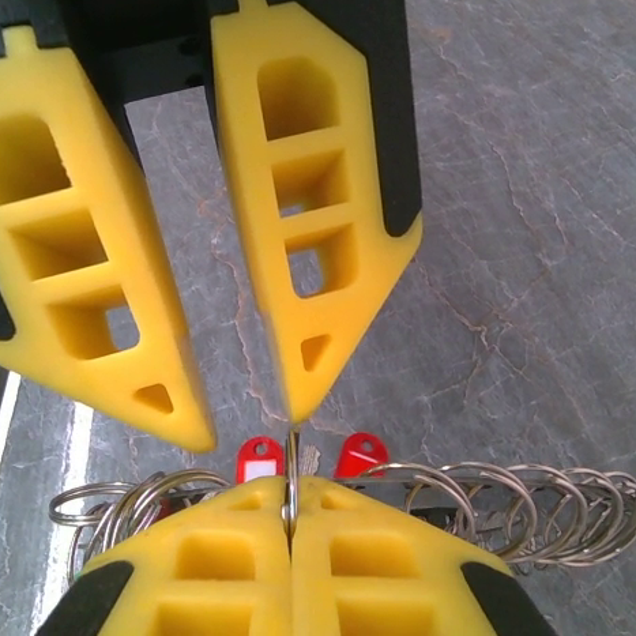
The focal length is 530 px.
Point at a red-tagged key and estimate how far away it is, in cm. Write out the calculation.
Pixel: (364, 451)
Opposite edges: (336, 464), (381, 442)
Size in the image = √((381 − 336)² + (464 − 442)²) = 50 px
Real size ≈ 2.3 cm
Depth = focal length × real size / size in the image = 530 × 2.3 / 50 = 24.4 cm
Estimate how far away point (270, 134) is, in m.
0.088
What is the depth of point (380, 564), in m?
0.072
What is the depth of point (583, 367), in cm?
27.7
